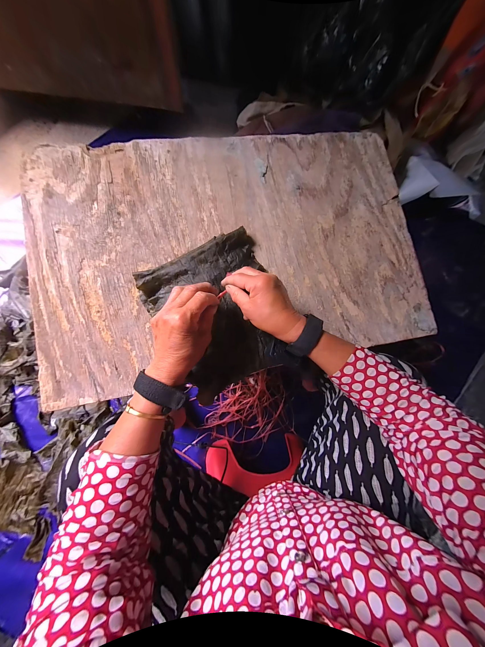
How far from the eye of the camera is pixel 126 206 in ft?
1.197

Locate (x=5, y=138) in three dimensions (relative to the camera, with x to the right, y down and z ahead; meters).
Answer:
(-0.850, -0.662, 0.733)

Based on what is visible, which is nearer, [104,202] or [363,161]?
[104,202]

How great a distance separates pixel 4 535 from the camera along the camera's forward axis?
62.3cm

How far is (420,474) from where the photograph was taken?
0.747 ft

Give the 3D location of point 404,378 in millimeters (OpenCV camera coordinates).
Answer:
(204, 70, 258)

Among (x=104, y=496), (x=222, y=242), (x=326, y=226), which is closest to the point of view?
(x=104, y=496)

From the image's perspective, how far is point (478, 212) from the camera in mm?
907

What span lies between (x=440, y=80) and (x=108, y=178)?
915 mm

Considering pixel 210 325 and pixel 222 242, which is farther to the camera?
pixel 222 242

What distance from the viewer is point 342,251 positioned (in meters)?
0.404

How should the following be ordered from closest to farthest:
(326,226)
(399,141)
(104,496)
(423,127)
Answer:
(104,496), (326,226), (399,141), (423,127)

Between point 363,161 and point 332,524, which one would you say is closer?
point 332,524

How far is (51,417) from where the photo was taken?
0.653 meters

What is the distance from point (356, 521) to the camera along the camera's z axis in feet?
0.747

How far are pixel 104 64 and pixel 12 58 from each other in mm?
264

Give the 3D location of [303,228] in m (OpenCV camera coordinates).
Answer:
(0.120, -0.185, 0.399)

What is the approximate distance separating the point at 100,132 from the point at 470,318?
169.5 cm

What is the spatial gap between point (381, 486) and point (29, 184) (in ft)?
2.486

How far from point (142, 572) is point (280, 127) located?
100.5cm

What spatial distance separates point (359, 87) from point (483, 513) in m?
0.892

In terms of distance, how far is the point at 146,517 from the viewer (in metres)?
0.264

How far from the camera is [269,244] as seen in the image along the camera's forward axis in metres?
0.386
